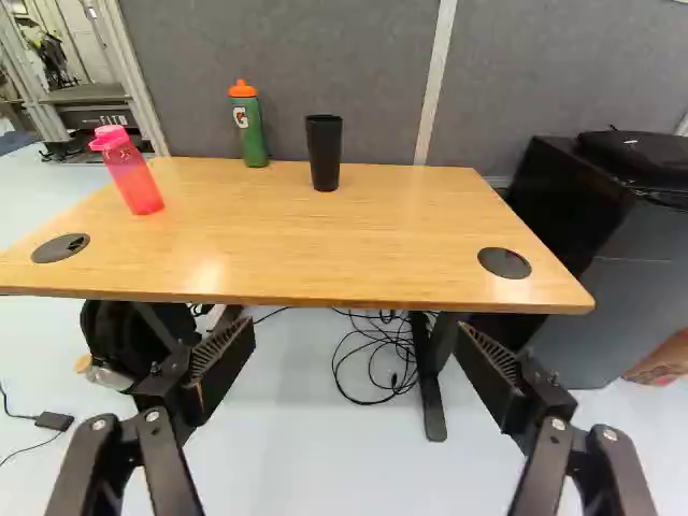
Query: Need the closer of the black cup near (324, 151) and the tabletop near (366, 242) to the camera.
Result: tabletop
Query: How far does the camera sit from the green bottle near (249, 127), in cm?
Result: 72
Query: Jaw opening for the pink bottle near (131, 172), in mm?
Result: 72
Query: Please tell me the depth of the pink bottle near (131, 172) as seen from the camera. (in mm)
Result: 501
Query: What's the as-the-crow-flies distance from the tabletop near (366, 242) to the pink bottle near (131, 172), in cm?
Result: 49
